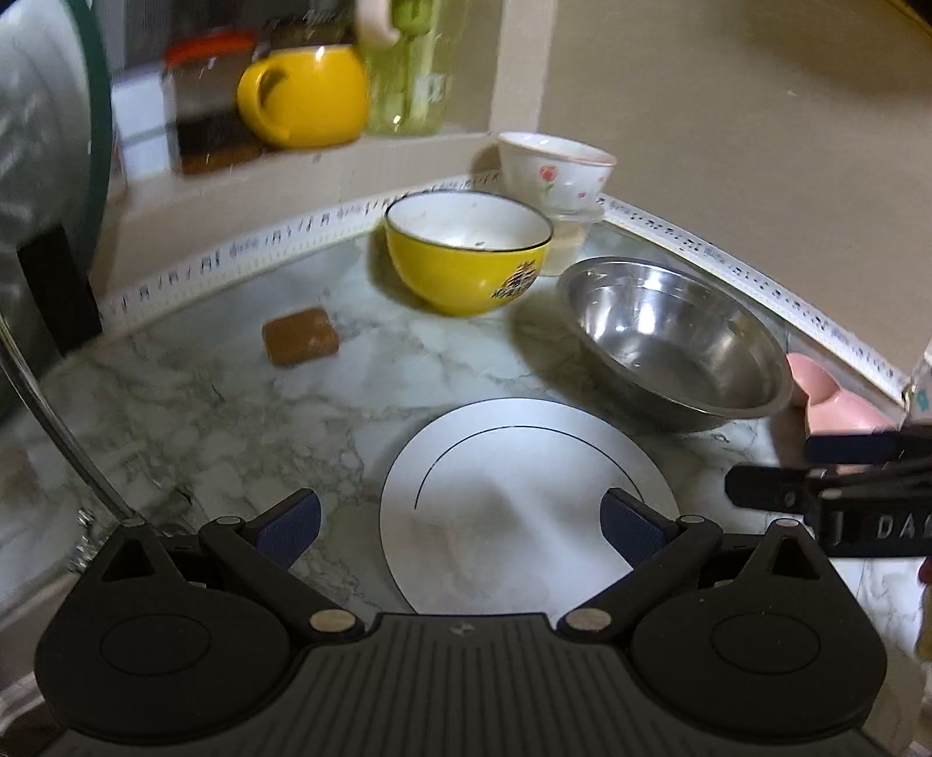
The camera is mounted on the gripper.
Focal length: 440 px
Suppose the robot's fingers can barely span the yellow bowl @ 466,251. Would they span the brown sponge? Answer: yes
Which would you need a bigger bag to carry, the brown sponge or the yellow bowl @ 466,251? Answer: the yellow bowl
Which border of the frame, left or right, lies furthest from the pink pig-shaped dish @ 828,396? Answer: left
